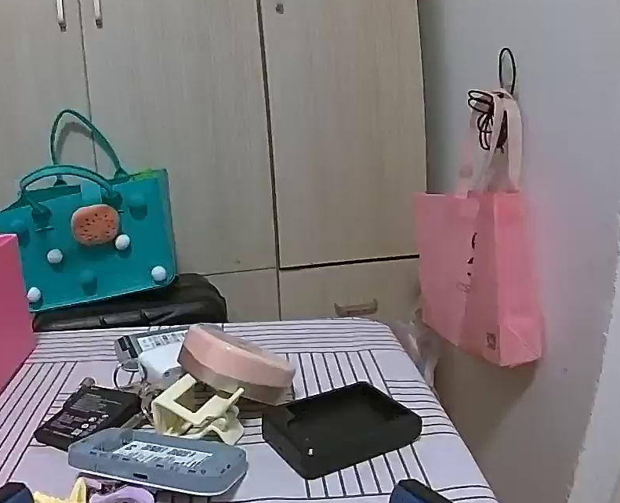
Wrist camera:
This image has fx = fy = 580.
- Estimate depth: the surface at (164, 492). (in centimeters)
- approx. 30.2 centimeters
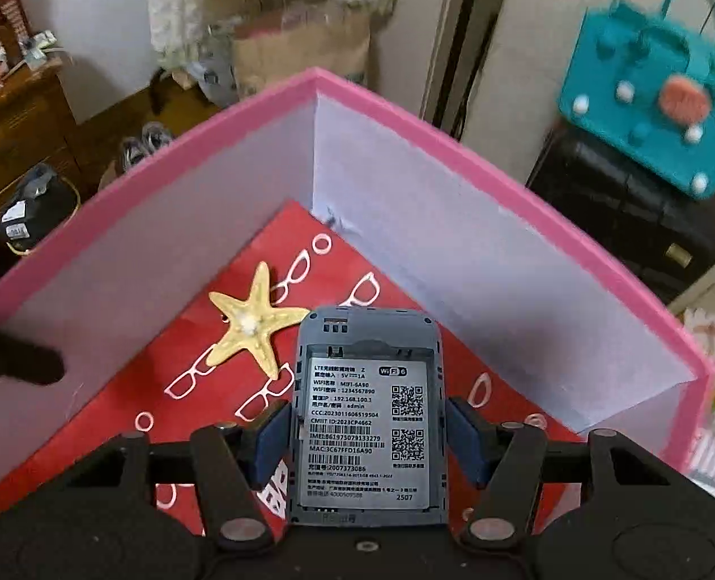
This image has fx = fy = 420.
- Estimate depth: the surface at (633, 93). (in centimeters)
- approx. 47.8 centimeters
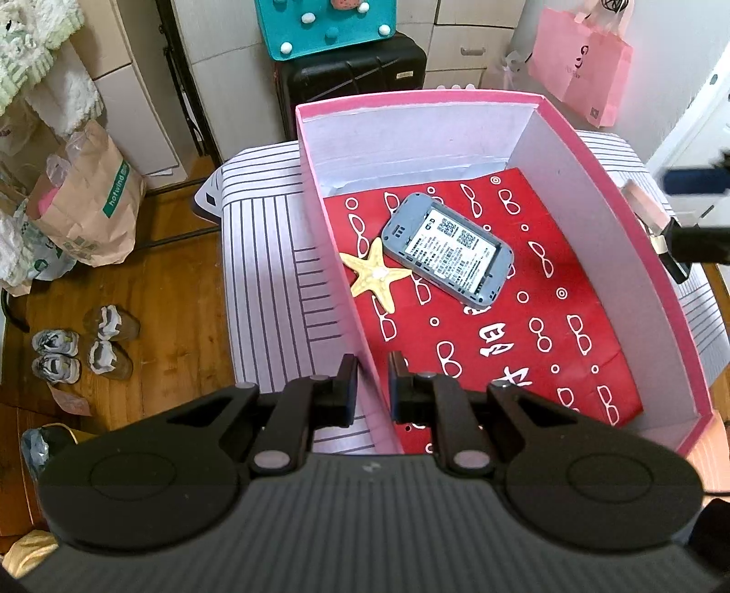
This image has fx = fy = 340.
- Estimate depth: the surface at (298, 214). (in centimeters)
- approx. 28.8 centimeters
